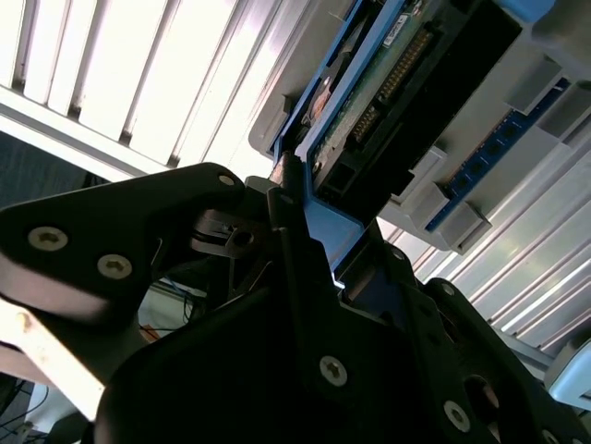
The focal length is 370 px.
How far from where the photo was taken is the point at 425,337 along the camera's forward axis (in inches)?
3.29

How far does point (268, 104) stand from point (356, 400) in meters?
0.23

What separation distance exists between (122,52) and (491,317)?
0.42 metres

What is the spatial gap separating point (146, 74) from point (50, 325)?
0.786ft

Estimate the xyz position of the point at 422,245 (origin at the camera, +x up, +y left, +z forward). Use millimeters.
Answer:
(-24, -118, 337)

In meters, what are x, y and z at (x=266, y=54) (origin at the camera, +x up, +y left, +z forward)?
(0.115, 0.019, 0.252)

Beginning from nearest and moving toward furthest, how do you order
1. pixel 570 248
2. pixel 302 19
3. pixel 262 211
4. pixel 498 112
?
pixel 262 211, pixel 302 19, pixel 498 112, pixel 570 248

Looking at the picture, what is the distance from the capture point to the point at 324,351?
0.07m

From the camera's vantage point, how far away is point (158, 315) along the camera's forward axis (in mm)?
1365

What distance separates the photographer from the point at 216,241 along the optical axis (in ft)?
0.35

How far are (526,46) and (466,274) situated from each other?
204mm

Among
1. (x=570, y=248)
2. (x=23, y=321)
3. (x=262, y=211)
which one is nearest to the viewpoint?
(x=23, y=321)

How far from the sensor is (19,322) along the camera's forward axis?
0.214 ft

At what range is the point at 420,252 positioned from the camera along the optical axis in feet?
1.12

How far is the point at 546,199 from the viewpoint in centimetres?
31.1

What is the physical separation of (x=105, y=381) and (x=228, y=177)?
66 mm

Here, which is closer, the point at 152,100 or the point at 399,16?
the point at 399,16

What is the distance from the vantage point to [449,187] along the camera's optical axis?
0.29 metres

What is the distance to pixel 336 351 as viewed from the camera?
6.9 cm

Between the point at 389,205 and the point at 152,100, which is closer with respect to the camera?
the point at 152,100

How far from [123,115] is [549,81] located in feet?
0.98

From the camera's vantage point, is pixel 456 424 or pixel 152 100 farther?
pixel 152 100

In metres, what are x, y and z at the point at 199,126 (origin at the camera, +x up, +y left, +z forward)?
(0.071, 0.073, 0.280)
